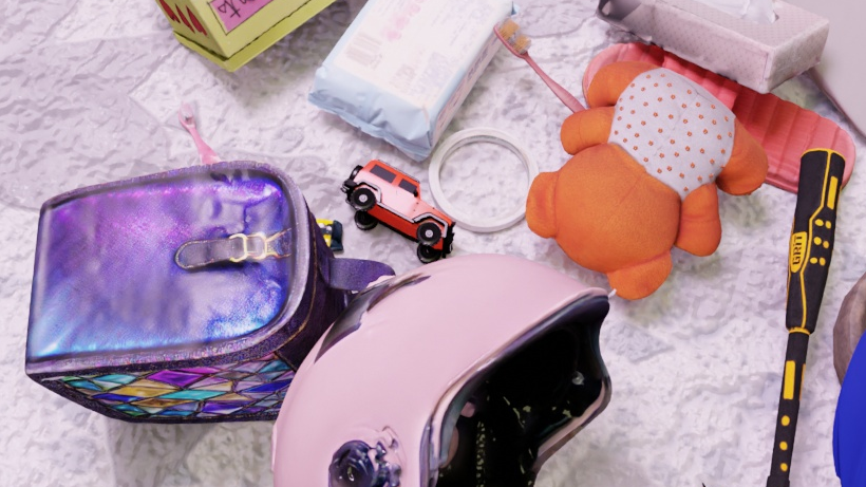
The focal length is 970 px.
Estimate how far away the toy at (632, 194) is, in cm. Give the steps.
Endpoints: (708, 90), (582, 267)
Actual size ≈ 17.2 cm
Apparent size = √((708 − 582)² + (267 − 90)²) = 217 px
Distance = focal length × actual size / apparent size = 970 × 17.2 / 217 = 76.9 cm
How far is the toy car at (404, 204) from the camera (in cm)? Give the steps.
Endpoints: (343, 182), (453, 242)
Actual size ≈ 10.0 cm
Apparent size = √((453 − 343)² + (242 − 182)²) = 125 px
Distance = focal length × actual size / apparent size = 970 × 10.0 / 125 = 77.6 cm
